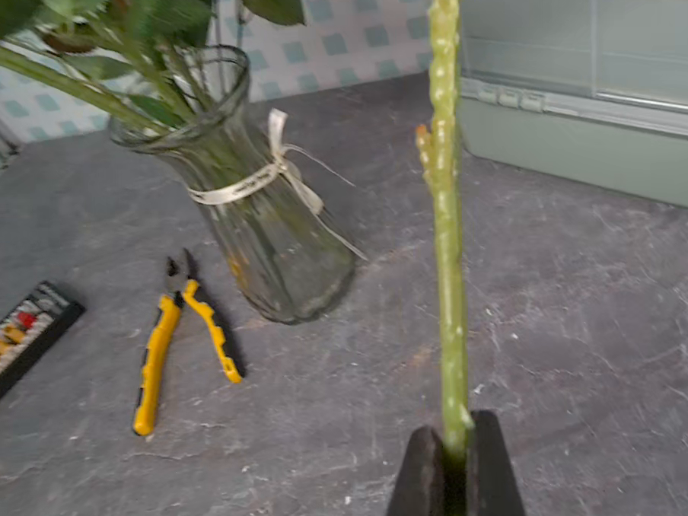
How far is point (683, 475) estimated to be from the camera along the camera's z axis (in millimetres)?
304

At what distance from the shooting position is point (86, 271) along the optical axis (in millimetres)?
653

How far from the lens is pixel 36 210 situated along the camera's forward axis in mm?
774

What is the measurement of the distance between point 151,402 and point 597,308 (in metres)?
0.378

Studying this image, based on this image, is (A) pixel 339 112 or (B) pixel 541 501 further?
(A) pixel 339 112

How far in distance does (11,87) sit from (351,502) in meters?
0.823

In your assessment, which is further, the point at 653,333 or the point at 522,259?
the point at 522,259

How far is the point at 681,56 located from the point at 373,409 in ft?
1.077

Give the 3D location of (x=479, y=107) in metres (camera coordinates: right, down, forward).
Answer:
(0.123, -0.127, 0.434)

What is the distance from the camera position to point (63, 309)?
599mm

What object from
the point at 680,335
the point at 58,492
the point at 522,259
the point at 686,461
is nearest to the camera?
the point at 686,461

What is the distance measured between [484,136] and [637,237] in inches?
6.43

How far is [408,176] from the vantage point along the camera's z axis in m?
0.544

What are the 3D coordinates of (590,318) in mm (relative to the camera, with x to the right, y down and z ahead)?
(194, 44, 380)

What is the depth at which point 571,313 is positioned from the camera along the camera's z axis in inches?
15.31

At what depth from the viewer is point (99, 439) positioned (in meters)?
0.506

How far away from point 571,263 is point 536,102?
5.20 inches

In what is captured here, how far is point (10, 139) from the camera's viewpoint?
0.955 m

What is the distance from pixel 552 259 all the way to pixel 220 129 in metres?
0.280

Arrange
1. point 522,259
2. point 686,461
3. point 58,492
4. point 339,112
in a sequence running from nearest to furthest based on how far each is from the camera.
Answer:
point 686,461 < point 522,259 < point 58,492 < point 339,112

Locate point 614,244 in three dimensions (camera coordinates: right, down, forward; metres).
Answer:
(0.231, -0.010, 0.403)

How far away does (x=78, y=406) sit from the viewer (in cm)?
53.8

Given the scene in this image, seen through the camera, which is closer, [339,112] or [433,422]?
[433,422]
